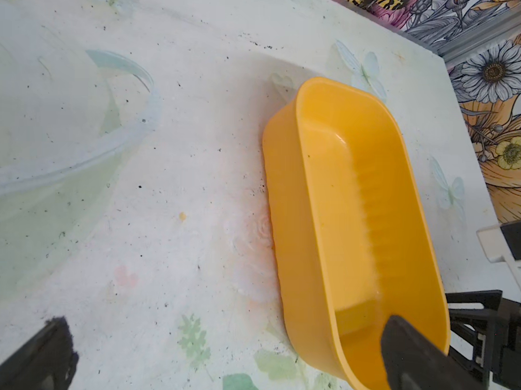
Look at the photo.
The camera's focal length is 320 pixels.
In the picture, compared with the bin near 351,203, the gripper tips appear lower.
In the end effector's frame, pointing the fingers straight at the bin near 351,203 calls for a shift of 14.5 cm to the right and 12.1 cm down.
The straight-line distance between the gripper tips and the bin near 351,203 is 30.7 cm.
